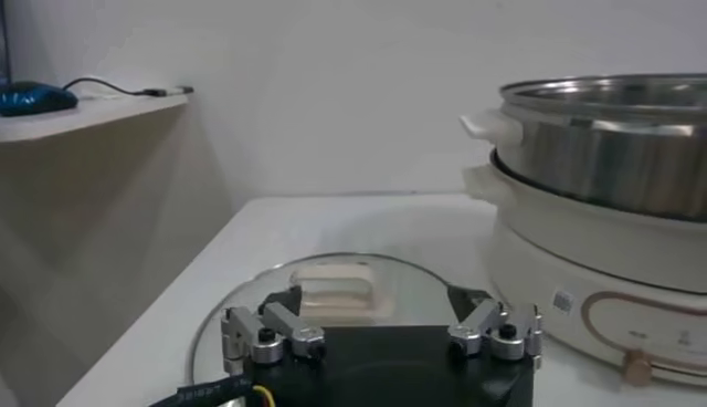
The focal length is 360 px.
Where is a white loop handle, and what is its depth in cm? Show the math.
Location: (494, 127)
Edge pixels: (464, 127), (521, 127)
Apparent size = 521 − 464 = 57 px
Real size ≈ 4.9 cm
Depth = focal length × real size / apparent size = 360 × 4.9 / 57 = 30.9 cm
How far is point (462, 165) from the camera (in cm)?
68.3
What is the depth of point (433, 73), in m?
0.63
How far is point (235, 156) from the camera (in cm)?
71.7
